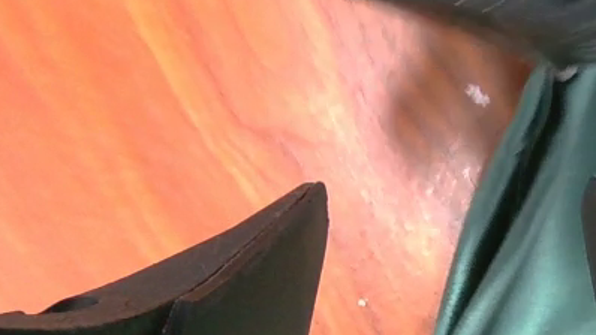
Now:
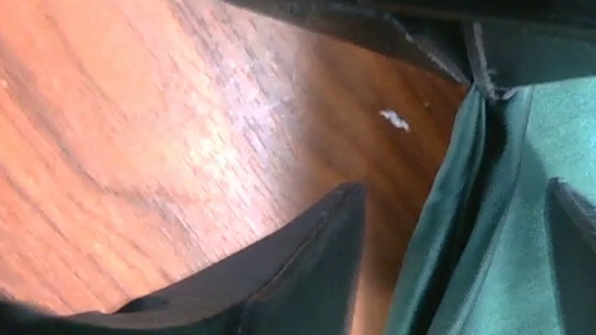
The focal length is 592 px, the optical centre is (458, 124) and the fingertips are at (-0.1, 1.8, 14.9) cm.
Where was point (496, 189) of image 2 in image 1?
[555, 155]
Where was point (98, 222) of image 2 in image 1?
[237, 151]
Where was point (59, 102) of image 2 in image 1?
[219, 54]
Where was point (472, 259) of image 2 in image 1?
[527, 215]
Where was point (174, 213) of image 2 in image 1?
[292, 152]
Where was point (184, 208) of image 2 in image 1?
[301, 149]
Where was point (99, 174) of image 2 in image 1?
[241, 114]
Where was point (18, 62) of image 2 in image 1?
[194, 20]
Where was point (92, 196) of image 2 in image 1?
[235, 131]
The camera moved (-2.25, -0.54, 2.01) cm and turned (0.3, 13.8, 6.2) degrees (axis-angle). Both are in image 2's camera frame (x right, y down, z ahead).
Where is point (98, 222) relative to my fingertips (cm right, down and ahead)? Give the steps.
Same point in image 1: (237, 151)
Lens distortion: too large to triangulate
Depth by eye ≈ 16.0 cm
Right of the camera ≈ -9.9 cm
Down from the camera ≈ 2.7 cm
Offset = (right, down, depth) − fingertips = (-9.9, 2.7, 16.0) − (-0.1, 1.8, 14.9) = (-9.8, 0.9, 1.1) cm
Would the fingertips close on that exact spot? no
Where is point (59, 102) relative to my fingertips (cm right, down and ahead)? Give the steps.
Same point in image 1: (219, 54)
Lens distortion: too large to triangulate
Depth by eye ≈ 15.0 cm
Right of the camera ≈ -10.3 cm
Down from the camera ≈ -0.6 cm
Offset = (right, down, depth) − fingertips = (-10.3, -0.6, 15.0) − (-0.1, 1.8, 14.9) = (-10.2, -2.4, 0.1) cm
Would the fingertips close on that exact spot? no
